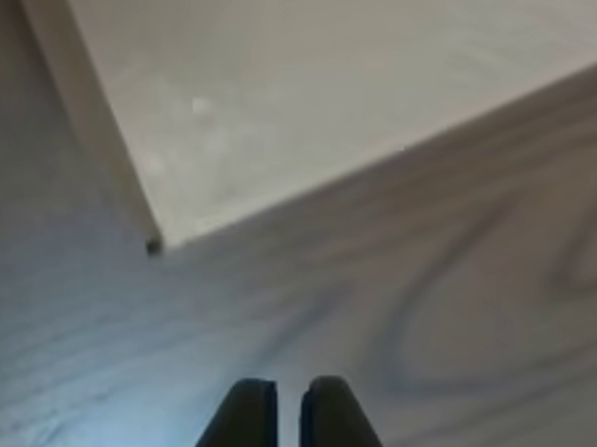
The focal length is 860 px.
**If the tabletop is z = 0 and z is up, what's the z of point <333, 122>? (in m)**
It's 0.107 meters up.

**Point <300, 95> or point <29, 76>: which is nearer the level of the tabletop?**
Point <29, 76> is lower.

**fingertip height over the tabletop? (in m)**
I'd estimate 0.239 meters.

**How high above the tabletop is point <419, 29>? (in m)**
Its height is 0.106 meters.

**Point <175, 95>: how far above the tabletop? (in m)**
It's 0.107 meters up.

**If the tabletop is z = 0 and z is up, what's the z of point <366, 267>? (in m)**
It's 0.000 meters up.

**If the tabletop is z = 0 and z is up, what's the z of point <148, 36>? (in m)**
Its height is 0.106 meters.

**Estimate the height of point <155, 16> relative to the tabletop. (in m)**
It's 0.106 meters up.

